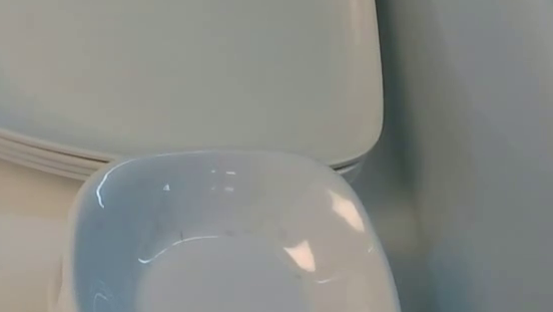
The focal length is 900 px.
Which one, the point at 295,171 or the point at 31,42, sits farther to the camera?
the point at 31,42

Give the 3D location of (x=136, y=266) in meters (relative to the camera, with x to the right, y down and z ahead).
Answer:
(-0.053, 0.042, 0.344)

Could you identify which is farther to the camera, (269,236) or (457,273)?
(457,273)

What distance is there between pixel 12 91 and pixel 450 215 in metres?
0.221

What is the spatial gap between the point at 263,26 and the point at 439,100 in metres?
0.104

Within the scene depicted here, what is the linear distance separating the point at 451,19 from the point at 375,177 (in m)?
0.094

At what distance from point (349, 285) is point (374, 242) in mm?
21

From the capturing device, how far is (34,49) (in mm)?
456

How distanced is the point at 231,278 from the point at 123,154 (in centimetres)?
10.5

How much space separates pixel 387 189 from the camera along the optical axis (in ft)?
1.639

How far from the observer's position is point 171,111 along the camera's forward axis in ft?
1.485

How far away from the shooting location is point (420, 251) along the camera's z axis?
47.7cm

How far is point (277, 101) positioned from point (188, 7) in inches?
3.00

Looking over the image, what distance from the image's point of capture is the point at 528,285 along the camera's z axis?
38.3 cm

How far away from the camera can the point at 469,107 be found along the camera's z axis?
44.6 cm

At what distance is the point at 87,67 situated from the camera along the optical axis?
1.502 ft

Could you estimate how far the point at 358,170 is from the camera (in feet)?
1.495

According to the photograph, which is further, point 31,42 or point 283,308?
point 31,42

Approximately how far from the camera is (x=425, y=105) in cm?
49.1

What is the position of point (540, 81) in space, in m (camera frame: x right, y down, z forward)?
(0.114, -0.032, 0.392)

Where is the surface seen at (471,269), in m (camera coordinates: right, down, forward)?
(0.094, 0.054, 0.429)
